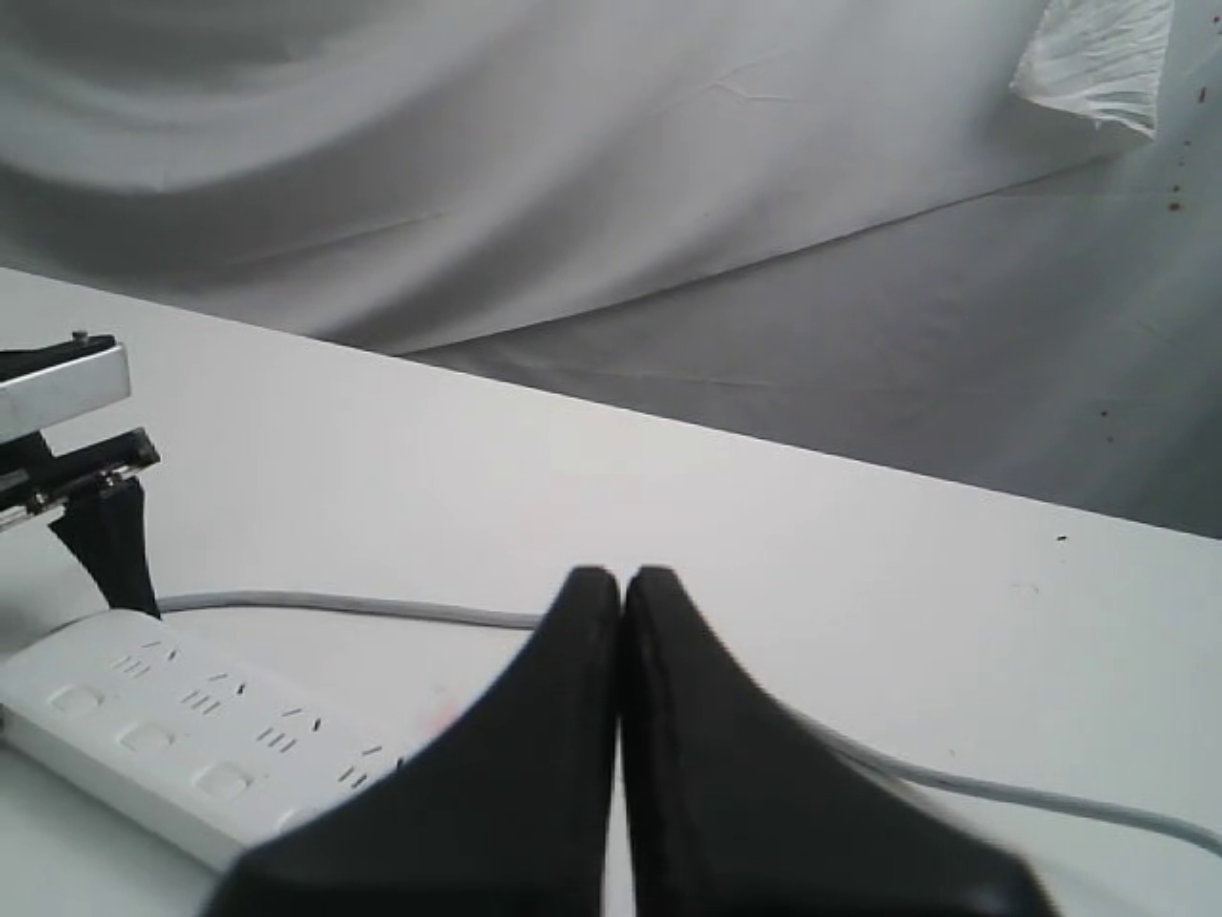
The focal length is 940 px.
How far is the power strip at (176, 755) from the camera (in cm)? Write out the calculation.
Real span ≈ 7.6 cm
Edge pixels: (137, 823), (234, 658)
Apparent span = √((234 - 137)² + (823 - 658)²) = 191 px
Distance from the camera = focal length × real span / apparent span = 940 × 7.6 / 191 = 37.4 cm
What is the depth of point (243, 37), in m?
1.33
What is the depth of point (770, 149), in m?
1.14
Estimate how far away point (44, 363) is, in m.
0.37
